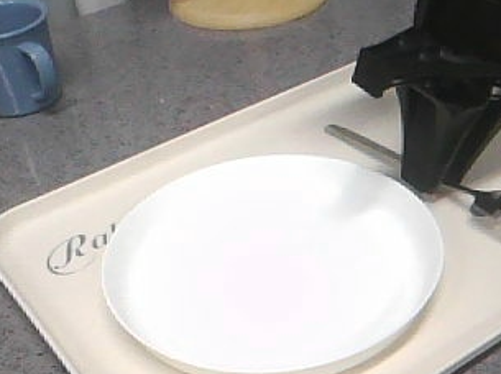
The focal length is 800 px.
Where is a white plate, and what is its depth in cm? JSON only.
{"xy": [270, 268], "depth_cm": 44.9}
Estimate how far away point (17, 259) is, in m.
0.48
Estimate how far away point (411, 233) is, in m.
0.45
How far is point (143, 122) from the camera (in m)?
0.60
